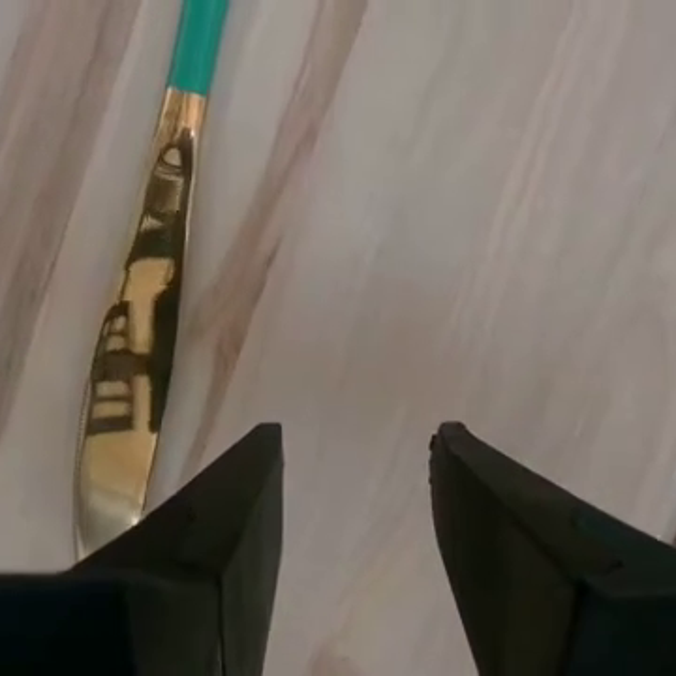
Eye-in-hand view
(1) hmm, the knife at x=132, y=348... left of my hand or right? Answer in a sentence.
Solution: To bring the tool in line with the knife at x=132, y=348, nudge it left.
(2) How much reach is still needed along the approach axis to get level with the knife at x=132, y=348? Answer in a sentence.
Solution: In the gripper's forward direction, the gap from the tips to the knife at x=132, y=348 measures 3.9 centimetres.
